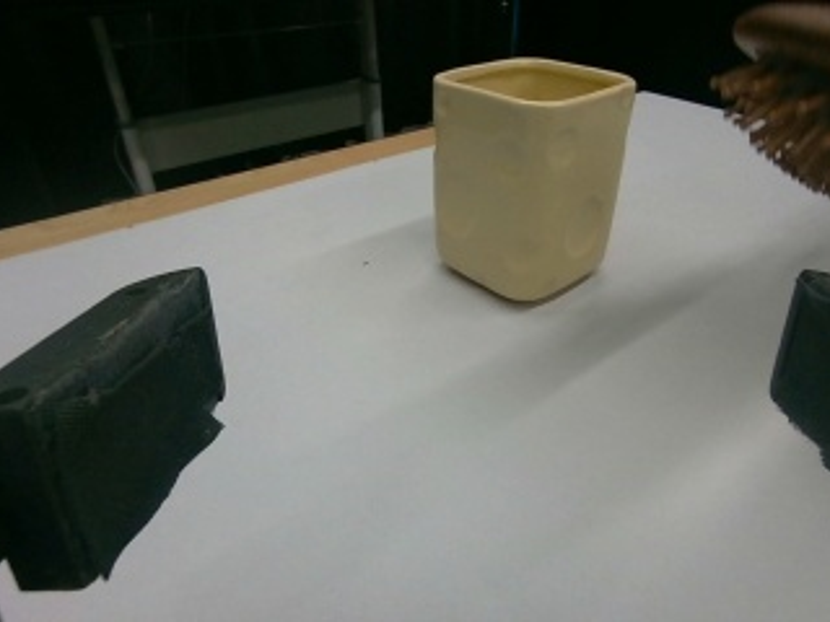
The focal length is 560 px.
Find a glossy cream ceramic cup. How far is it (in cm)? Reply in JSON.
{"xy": [530, 112], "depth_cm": 24.4}
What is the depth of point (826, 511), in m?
0.202
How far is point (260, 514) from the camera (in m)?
0.193
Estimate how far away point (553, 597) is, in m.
0.172
